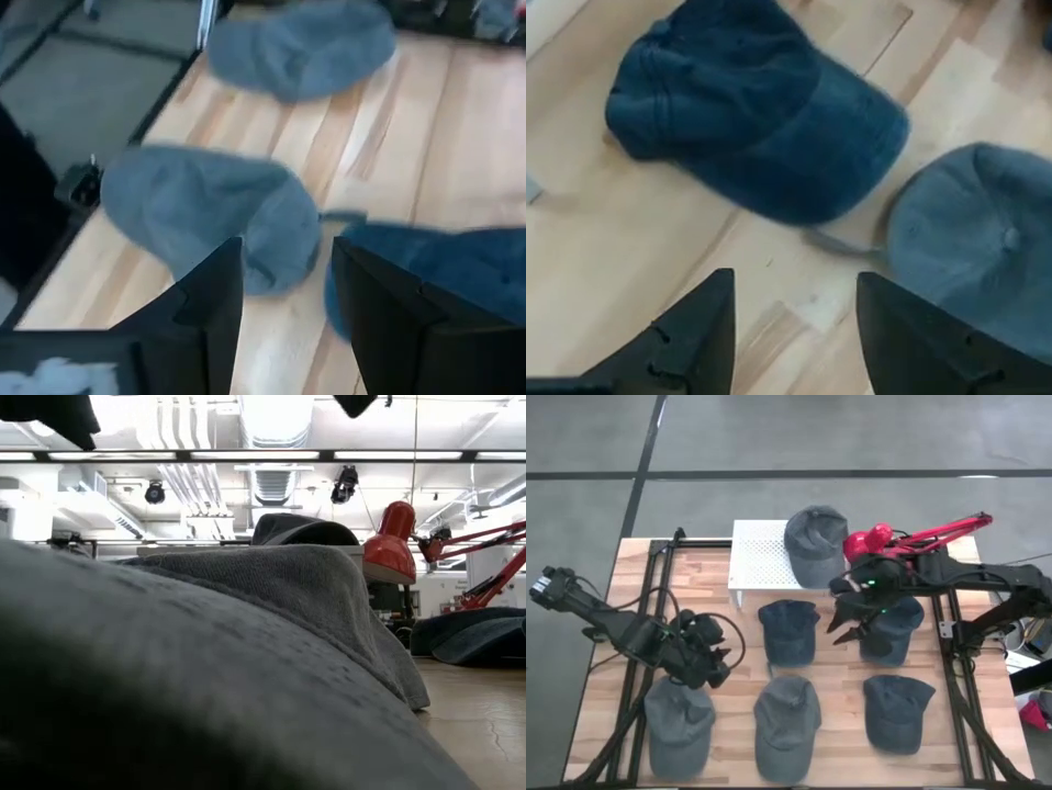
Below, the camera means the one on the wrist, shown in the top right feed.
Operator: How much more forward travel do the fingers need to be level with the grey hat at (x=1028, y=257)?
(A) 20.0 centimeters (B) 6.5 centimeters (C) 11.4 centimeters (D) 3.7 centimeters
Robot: (A) 20.0 centimeters
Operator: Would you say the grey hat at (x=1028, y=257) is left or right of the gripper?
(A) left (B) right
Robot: (B) right
